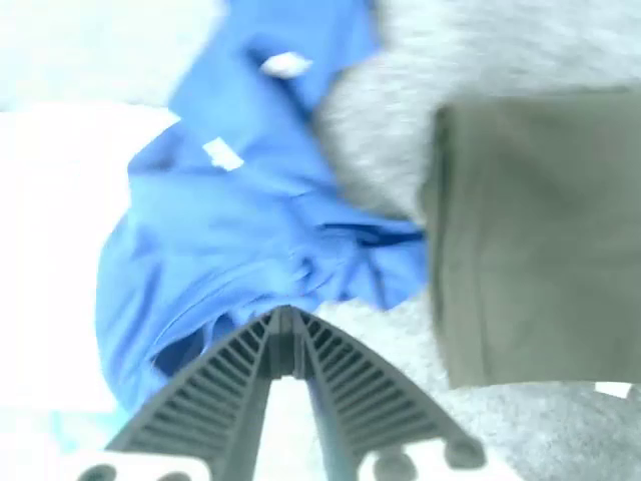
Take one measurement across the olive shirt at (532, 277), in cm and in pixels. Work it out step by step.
Actual size ≈ 16.2 cm
Edge pixels: (528, 97), (535, 381)
Apparent size = √((535 − 528)² + (381 − 97)²) = 284 px
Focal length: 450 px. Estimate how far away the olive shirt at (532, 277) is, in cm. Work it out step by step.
Distance from the camera = focal length × actual size ÷ apparent size = 450 × 16.2 ÷ 284 = 25.7 cm
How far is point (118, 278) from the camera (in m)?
0.258
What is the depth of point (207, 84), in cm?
23.0
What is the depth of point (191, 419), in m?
0.086
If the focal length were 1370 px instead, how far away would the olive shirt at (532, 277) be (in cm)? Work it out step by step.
Distance from the camera = focal length × actual size ÷ apparent size = 1370 × 16.2 ÷ 284 = 78.1 cm
